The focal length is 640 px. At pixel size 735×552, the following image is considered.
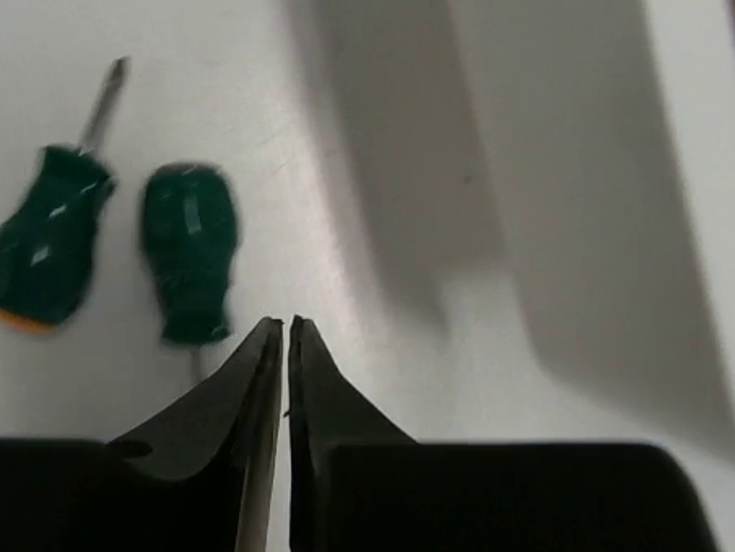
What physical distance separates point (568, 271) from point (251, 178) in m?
0.130

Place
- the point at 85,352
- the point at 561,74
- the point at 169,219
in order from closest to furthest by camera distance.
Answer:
the point at 561,74 → the point at 169,219 → the point at 85,352

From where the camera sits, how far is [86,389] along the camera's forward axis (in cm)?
22.4

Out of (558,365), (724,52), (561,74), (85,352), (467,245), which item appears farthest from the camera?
(467,245)

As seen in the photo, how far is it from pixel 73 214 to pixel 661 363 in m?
0.172

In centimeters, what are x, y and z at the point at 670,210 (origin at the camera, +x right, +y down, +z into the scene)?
(4.9, -1.1, 10.7)

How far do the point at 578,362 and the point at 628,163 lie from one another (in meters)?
0.054

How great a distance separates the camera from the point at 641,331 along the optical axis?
12.2 cm

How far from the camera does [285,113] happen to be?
23.5cm

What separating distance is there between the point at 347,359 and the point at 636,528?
21.2 centimetres

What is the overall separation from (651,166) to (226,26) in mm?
173

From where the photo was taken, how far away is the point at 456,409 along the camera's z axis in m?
0.253

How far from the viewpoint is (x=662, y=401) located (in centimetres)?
12.2

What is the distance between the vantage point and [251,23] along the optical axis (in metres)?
0.231

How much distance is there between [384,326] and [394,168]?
0.060 m

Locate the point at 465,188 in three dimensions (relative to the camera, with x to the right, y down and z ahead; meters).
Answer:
(0.038, -0.034, 0.251)

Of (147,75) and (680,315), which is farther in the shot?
(147,75)

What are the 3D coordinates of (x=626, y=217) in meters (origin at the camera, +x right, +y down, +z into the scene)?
(0.046, -0.011, 0.117)

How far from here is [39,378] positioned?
220mm

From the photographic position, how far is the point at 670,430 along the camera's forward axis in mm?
125

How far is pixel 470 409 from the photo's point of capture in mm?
254
